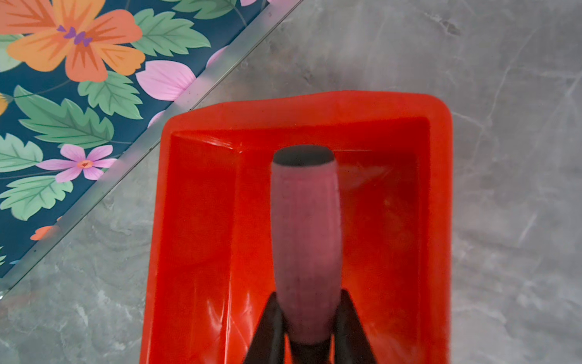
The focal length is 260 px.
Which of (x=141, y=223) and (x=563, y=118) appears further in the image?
(x=141, y=223)

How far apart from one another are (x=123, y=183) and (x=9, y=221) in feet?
0.457

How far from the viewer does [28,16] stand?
0.147 m

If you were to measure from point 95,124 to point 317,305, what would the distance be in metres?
0.249

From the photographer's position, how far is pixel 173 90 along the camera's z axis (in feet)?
0.770

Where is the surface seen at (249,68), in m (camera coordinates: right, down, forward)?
(-0.032, -0.082, 0.194)

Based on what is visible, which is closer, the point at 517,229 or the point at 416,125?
the point at 416,125

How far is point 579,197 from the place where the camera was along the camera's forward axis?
113 mm

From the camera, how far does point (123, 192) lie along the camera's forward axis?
24.7 centimetres

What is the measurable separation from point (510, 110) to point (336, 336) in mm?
130

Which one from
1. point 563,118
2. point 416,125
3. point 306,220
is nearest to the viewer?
point 306,220

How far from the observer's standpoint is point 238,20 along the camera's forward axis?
20.4 centimetres

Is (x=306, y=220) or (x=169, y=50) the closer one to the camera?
(x=306, y=220)

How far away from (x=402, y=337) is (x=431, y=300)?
0.065 m

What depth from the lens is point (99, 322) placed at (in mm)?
246

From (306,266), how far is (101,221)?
264 millimetres

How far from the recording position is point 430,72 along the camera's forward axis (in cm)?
13.9

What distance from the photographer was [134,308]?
8.95 inches

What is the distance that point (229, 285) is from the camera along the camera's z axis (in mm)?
175

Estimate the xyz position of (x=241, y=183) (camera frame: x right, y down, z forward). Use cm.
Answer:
(-3.3, 0.1, 17.4)

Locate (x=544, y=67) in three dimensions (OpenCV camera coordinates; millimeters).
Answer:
(122, -51, 119)

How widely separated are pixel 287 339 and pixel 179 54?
21.0 cm

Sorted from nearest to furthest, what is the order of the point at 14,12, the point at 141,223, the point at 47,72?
the point at 14,12
the point at 47,72
the point at 141,223
